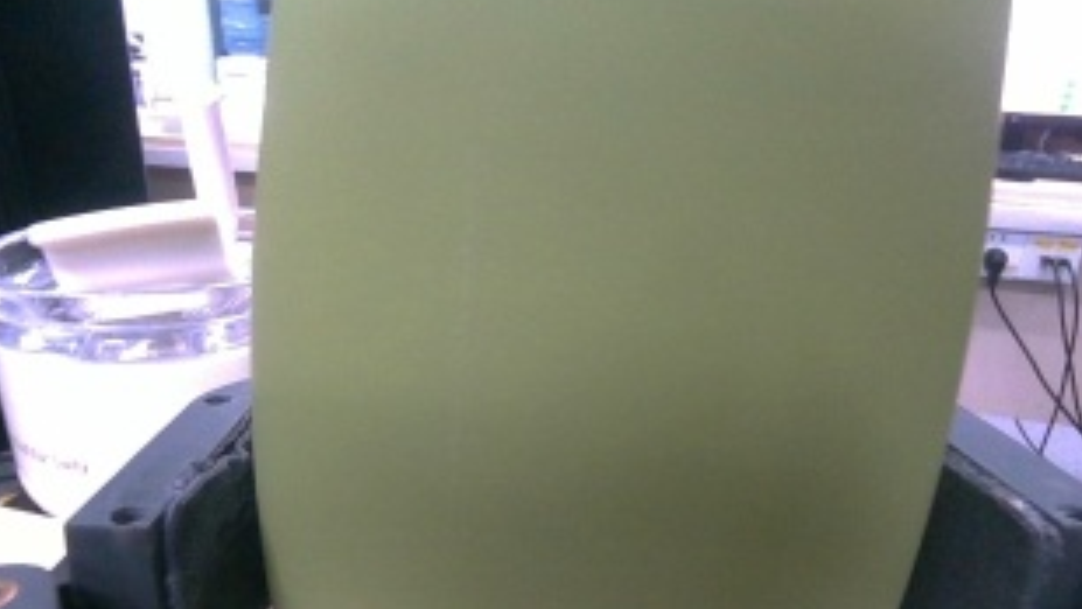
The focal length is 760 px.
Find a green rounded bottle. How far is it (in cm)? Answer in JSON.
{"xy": [628, 365], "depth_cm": 5.4}
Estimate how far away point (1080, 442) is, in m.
1.358
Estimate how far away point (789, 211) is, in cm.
5.2
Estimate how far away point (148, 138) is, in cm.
171.0
